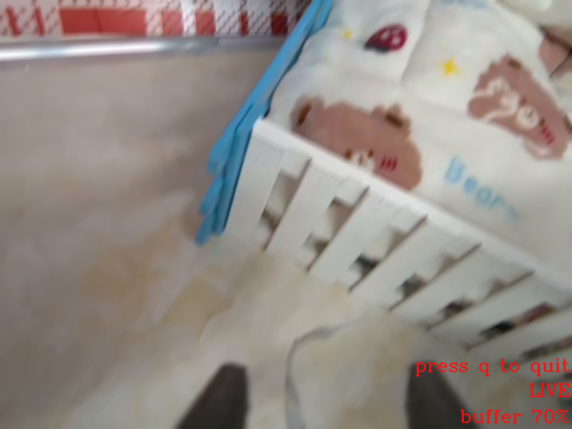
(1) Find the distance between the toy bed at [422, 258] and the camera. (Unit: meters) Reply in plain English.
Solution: It's roughly 0.213 meters from the lens.
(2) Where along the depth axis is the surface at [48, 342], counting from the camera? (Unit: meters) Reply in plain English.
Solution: 0.219 meters or so.
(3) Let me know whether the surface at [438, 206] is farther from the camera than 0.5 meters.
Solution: No.
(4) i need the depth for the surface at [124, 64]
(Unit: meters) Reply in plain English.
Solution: Approximately 0.315 meters.
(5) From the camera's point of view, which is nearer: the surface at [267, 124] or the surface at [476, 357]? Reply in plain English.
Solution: The surface at [267, 124].
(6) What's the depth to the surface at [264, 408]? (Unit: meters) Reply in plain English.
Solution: 0.228 meters from the camera.
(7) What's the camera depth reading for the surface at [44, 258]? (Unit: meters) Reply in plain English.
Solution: Around 0.236 meters.
